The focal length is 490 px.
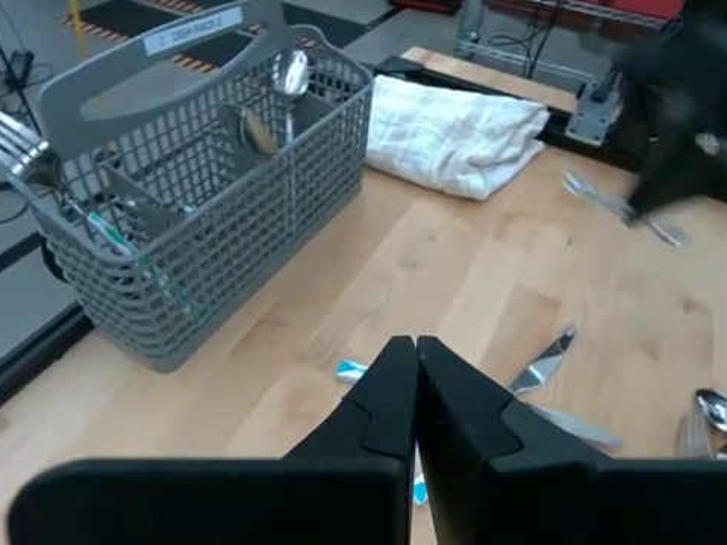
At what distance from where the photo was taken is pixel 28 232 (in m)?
1.605

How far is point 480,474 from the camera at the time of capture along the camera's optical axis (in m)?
0.060

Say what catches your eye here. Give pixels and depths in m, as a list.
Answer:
- spoon [288, 74]: 0.468 m

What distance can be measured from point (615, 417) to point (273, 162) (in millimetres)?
342

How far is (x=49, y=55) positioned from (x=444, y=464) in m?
3.006

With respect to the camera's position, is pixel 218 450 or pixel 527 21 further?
pixel 527 21

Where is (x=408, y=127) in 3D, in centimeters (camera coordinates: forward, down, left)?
(60.6, -17.8, -5.5)

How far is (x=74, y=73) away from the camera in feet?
1.025

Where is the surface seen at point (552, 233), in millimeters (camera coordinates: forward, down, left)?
(545, -43, -211)

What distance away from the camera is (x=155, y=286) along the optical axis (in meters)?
0.335

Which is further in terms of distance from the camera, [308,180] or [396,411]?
[308,180]

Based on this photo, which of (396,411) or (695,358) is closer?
(396,411)

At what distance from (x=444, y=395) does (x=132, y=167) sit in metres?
0.370

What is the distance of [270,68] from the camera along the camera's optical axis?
1.531ft

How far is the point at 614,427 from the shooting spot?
15.15 inches

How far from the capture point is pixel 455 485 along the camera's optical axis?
0.072 meters

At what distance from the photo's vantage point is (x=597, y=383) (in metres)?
0.412

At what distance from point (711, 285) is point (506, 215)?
0.223 metres
